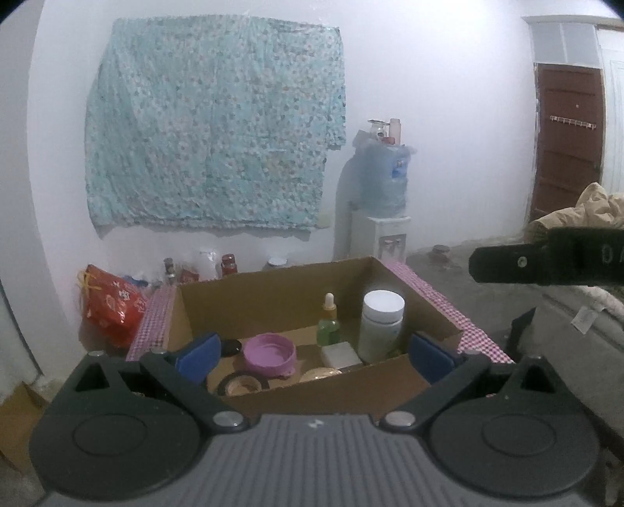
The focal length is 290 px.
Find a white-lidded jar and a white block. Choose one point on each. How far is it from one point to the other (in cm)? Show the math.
White-lidded jar: at (382, 324), depth ≈ 33.9 cm
White block: at (340, 354), depth ≈ 38.1 cm
Difference across the image ≈ 6.7 cm
Depth difference = 38.1 - 33.9 = 4.2 cm
Straight-line distance = sqrt(difference across the image^2 + depth difference^2) = sqrt(6.7^2 + 4.2^2) = 7.9 cm
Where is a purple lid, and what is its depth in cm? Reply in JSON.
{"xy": [268, 354], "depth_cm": 39.9}
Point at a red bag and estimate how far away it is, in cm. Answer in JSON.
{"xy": [111, 304], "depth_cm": 84.5}
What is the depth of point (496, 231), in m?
2.247
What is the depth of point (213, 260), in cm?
148.5
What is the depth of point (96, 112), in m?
1.017
